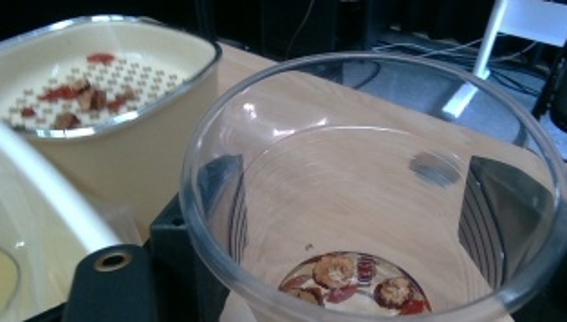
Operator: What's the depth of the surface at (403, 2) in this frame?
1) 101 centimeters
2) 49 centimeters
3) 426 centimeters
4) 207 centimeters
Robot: 4
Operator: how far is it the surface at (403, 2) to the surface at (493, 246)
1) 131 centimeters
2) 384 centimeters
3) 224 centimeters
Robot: 3
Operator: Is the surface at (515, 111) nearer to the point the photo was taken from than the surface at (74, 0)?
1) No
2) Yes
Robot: 2
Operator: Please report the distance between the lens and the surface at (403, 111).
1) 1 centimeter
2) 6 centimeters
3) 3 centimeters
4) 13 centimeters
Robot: 4
